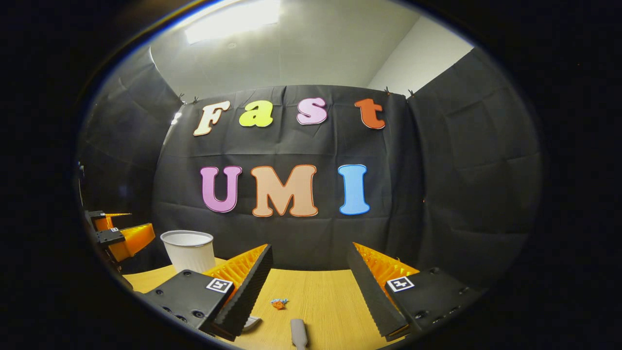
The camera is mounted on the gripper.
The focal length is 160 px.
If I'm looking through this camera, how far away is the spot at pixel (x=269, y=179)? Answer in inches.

31.3 in

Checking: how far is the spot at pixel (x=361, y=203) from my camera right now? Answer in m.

0.773 m

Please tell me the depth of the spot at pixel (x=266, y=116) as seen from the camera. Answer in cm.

83.9 cm

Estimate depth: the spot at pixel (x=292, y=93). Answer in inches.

33.7 in

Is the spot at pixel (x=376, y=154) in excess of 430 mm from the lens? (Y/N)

Y

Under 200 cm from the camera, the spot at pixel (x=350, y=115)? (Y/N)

Y

